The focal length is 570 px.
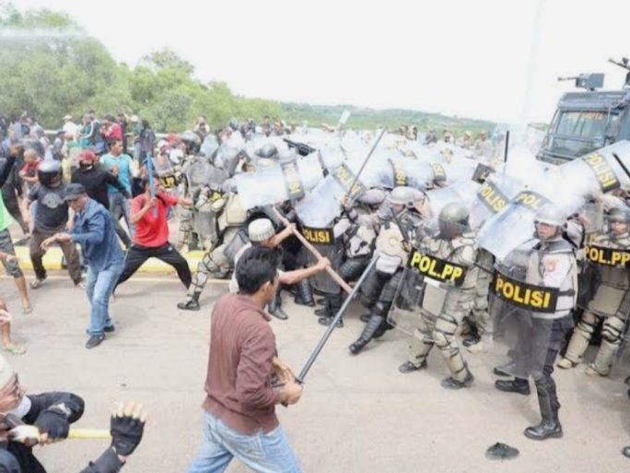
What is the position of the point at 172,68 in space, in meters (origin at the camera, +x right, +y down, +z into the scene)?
(-9.91, -11.67, 39.29)

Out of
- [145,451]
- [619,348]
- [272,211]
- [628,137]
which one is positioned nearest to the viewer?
[145,451]

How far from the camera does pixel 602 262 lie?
5.00m

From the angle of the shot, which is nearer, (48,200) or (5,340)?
(5,340)

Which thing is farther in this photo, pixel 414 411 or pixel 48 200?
pixel 48 200

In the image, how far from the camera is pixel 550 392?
417cm

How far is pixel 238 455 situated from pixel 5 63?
95.6 ft

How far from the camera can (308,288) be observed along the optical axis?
270 inches

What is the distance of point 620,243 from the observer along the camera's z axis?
4964mm

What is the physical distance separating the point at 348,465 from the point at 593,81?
31.6 ft

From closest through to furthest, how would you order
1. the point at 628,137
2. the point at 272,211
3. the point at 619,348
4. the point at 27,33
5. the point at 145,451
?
1. the point at 145,451
2. the point at 619,348
3. the point at 272,211
4. the point at 628,137
5. the point at 27,33

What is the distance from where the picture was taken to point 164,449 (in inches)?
156

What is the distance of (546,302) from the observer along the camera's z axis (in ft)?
13.2

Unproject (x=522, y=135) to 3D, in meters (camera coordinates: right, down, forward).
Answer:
(3.63, -1.77, 9.92)

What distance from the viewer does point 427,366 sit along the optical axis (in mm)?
5439

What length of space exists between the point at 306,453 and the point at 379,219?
2.75 m

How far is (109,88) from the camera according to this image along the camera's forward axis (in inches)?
1161

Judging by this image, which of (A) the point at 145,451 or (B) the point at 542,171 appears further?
(B) the point at 542,171

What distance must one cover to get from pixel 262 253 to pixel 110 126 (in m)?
13.1

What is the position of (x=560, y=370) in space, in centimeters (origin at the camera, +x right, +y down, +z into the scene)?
(234, 128, 542)

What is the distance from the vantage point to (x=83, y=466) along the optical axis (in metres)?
3.76

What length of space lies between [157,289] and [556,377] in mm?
4778

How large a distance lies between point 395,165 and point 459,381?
11.7ft
